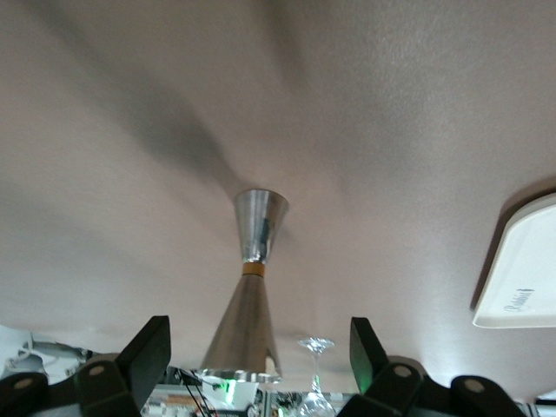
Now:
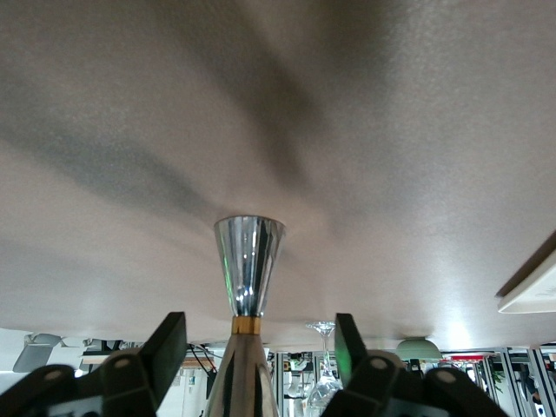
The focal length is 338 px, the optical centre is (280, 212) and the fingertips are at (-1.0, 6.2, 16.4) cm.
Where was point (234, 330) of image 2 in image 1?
[245, 272]
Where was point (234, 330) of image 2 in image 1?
[244, 273]
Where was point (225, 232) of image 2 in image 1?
[242, 204]
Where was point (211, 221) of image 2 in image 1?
[232, 192]
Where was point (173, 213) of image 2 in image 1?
[199, 175]
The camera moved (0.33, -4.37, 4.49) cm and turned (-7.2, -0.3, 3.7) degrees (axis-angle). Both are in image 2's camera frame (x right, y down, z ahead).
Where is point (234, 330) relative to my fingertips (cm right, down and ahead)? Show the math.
In image 1: (245, 272)
Lens distortion: small
Corrected for the turn = (245, 272) rotated by (7.2, 0.3, -3.7) degrees = (250, 231)
Shift in y = 231 - 330 = -99 px
Pixels from centre = 231 - 212 = 19 px
Depth = (focal length * move down - pixels from centre * move ahead) / shift = (338 * (-4.37) - 19 * 4.49) / (-99) = (-1477.06 - 85.31) / (-99) = -1562.37 / (-99) = 15.8 cm
Right of the camera = (x - centre x) * depth / focal length = (234 - 280) * 15.8 / 338 = -2.2 cm
Down from the camera = (y - centre y) * depth / focal length = (330 - 212) * 15.8 / 338 = 5.5 cm
From the fingertips = (right, down, depth) - fingertips = (-2.2, 5.5, 15.8) - (-1.0, 6.2, 16.4) = (-1.2, -0.7, -0.6) cm
Would closing now pinch that exact spot? yes
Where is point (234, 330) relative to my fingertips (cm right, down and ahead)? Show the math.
In image 1: (244, 273)
Lens distortion: small
Corrected for the turn = (244, 273) rotated by (7.2, 0.3, -3.7) degrees = (249, 232)
Shift in y = 232 - 330 = -98 px
Pixels from centre = 232 - 212 = 20 px
Depth = (focal length * move down - pixels from centre * move ahead) / shift = (338 * (-4.37) - 20 * 4.49) / (-98) = (-1477.06 - 89.8) / (-98) = -1566.86 / (-98) = 16.0 cm
Right of the camera = (x - centre x) * depth / focal length = (234 - 280) * 16.0 / 338 = -2.2 cm
Down from the camera = (y - centre y) * depth / focal length = (330 - 212) * 16.0 / 338 = 5.6 cm
From the fingertips = (right, down, depth) - fingertips = (-2.2, 5.6, 16.0) - (-1.0, 6.2, 16.4) = (-1.2, -0.6, -0.4) cm
Would closing now pinch that exact spot? yes
